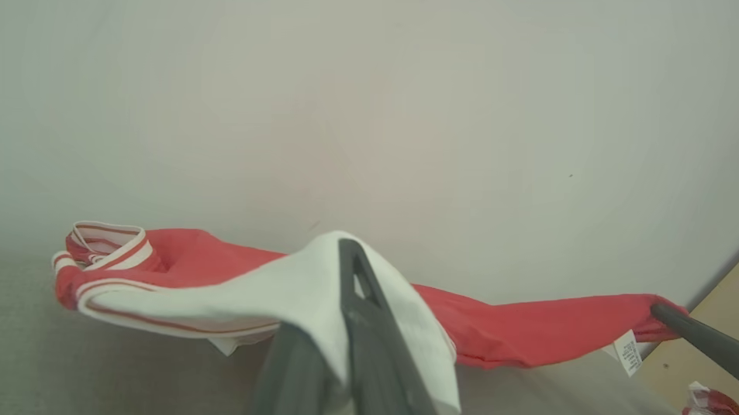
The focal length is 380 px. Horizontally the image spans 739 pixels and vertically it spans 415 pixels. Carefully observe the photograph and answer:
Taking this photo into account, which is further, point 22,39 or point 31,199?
point 31,199

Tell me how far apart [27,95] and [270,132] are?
0.684 feet

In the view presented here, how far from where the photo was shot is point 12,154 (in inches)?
11.02

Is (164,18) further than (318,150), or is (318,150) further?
(318,150)

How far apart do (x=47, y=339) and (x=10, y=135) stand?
23.4 centimetres

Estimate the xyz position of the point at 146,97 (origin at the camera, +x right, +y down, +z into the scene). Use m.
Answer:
(-0.197, -0.099, 0.316)

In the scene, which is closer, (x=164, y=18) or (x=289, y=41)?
(x=164, y=18)

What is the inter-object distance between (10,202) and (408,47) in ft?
1.346

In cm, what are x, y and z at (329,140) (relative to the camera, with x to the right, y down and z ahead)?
(-4.4, -7.3, 41.1)

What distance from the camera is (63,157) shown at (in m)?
0.300

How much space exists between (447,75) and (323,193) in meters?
0.187

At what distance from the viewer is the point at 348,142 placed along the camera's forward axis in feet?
1.384

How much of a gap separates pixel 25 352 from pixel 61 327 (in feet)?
0.076

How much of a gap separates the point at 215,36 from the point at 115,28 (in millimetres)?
80

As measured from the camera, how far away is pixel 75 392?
13.3cm

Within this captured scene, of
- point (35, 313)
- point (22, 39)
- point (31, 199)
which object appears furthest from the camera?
point (31, 199)

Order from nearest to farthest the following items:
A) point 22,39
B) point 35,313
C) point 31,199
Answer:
point 35,313, point 22,39, point 31,199

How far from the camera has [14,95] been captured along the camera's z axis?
268mm

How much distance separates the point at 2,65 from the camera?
0.257 metres

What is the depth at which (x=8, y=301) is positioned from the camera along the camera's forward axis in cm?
15.7

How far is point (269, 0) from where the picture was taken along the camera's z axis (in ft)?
1.096

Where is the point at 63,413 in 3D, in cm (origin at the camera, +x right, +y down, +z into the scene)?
(-12.0, 8.1, 12.3)

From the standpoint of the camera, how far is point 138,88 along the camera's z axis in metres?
0.310
